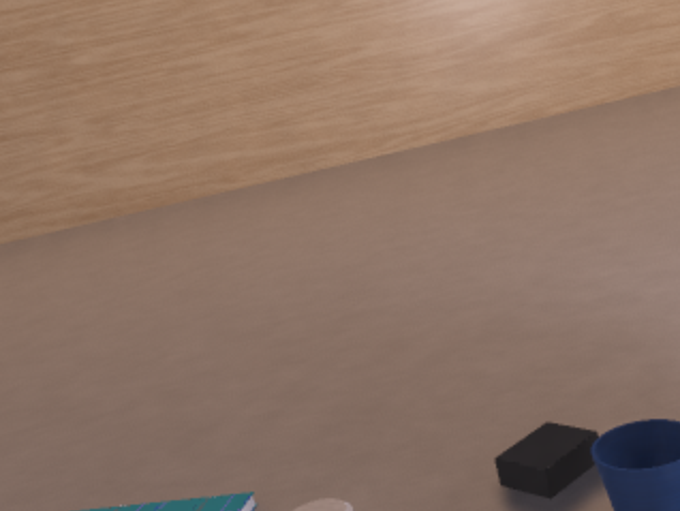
Input: How far does the camera sit from the box @ (546, 460)?
Output: about 87.7 centimeters
Input: Say the depth of pixel (176, 477).
Output: about 114.5 centimeters
Input: What is the distance between pixel (52, 494) and pixel (174, 330), measured point to point?
Output: about 62.7 centimeters
